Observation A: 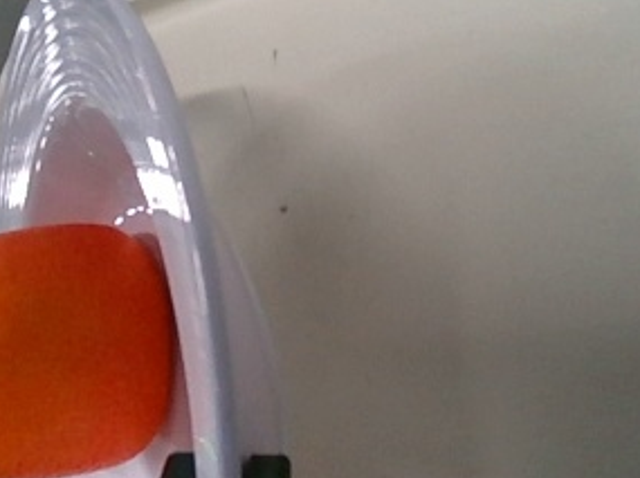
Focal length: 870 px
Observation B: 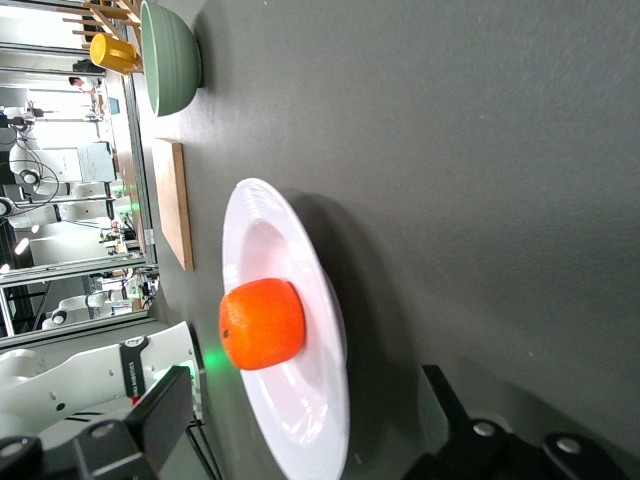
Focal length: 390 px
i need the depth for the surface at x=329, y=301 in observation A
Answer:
It's roughly 243mm from the lens.
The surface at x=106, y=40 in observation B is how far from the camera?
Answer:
The camera is 819mm from the surface at x=106, y=40 in observation B.
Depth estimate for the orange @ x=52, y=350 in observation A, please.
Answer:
The orange @ x=52, y=350 in observation A sits about 198mm away.
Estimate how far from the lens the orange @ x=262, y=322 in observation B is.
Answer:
That's 270mm.
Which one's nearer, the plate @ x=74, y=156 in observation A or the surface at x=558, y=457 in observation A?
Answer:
It's the surface at x=558, y=457 in observation A.
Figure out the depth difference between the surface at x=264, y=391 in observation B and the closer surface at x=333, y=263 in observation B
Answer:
The surface at x=264, y=391 in observation B sits 83mm further back.
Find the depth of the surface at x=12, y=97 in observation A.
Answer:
Roughly 252mm from the viewpoint.
